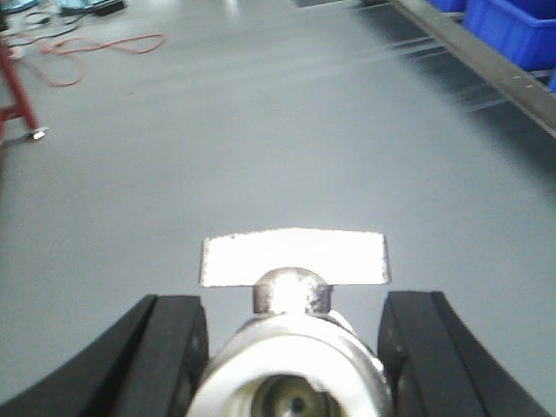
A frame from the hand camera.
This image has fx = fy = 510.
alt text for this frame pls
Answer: Wrist-camera view of a shiny metal fitting with a flat top, close to the black fingers of a gripper.
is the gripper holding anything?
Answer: A shiny metal part with a round opening sits between the two black fingers, though it's not clear if they're actually gripping it.
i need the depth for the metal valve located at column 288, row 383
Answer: 11 centimetres
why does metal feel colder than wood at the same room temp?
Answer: Metal conducts heat away from your skin faster than wood does, so it feels colder.
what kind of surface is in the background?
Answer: It's a smooth, plain grey surface that looks like a floor.
